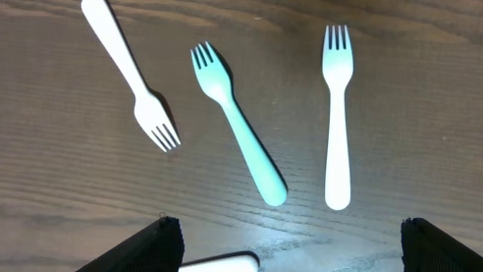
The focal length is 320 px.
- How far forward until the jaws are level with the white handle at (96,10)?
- 23.3 cm.
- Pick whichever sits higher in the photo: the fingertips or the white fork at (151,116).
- The white fork at (151,116).
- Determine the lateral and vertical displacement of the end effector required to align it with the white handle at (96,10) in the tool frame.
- Left: 17.5 cm / up: 3.7 cm.
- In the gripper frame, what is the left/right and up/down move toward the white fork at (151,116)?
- Left: 12.2 cm / down: 4.8 cm.
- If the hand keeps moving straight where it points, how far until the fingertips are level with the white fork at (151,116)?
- 18.7 cm.
